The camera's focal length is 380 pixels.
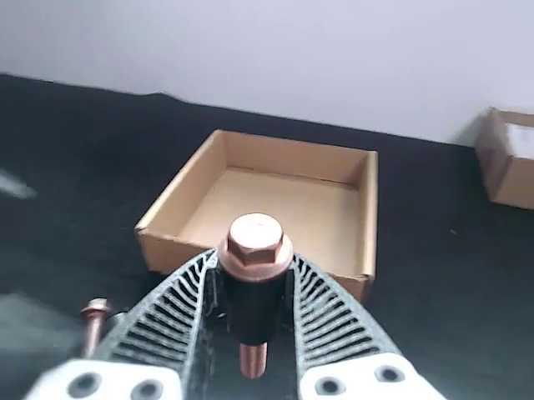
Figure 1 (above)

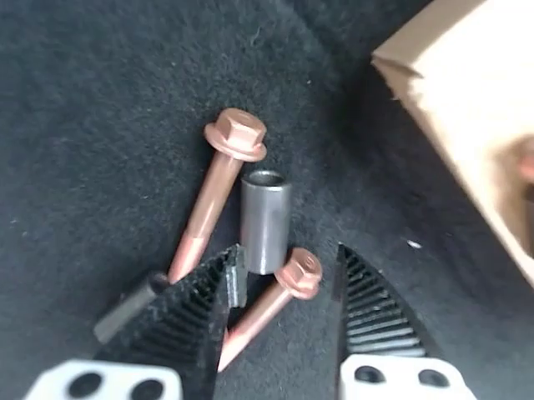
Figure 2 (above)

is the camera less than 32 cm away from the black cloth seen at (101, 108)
yes
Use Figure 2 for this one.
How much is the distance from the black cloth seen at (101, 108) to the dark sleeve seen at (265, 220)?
7 cm
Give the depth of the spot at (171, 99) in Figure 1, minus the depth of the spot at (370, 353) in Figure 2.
45 cm
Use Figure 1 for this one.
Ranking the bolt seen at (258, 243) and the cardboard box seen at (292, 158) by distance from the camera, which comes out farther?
the cardboard box
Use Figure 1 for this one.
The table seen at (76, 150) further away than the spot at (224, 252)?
yes
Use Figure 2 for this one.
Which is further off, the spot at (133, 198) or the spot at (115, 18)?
the spot at (133, 198)
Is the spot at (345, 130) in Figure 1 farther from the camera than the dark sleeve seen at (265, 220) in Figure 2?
yes
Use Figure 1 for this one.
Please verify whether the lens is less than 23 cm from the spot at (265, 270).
yes
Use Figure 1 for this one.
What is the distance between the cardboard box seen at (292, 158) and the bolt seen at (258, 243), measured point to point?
27 cm
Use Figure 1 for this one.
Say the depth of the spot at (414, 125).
45 cm
